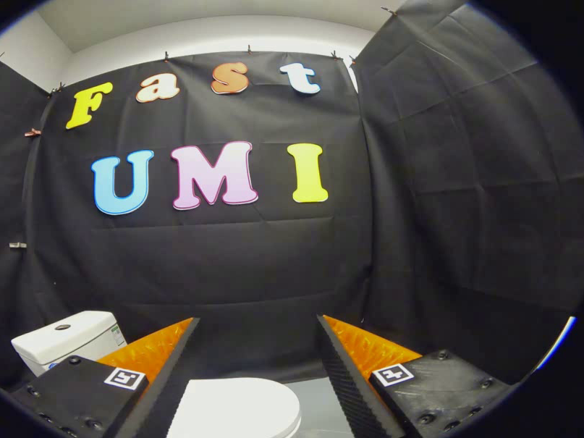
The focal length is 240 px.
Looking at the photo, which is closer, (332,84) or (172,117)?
(172,117)

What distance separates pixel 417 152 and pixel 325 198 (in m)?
0.433

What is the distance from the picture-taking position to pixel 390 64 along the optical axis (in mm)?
826

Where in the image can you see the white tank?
[69,337]

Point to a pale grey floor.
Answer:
(326, 415)

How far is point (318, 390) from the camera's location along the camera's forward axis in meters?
0.684

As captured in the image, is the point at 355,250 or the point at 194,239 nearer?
the point at 194,239

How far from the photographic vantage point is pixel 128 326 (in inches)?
26.46

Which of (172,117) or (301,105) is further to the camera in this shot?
(301,105)

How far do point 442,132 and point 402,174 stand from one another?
10.66 inches

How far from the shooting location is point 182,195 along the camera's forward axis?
0.787 m

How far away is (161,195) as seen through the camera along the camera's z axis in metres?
0.766

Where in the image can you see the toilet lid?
(231, 410)

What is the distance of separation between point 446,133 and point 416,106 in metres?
0.206

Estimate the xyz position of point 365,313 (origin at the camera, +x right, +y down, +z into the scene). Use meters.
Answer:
(0.348, 0.483, 0.967)

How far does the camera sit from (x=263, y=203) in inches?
34.06

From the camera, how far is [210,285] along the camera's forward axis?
775 mm

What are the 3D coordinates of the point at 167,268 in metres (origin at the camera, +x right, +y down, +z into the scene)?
(-0.436, 0.205, 0.740)

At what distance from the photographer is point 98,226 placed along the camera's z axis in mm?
681

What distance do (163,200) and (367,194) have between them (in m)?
0.825
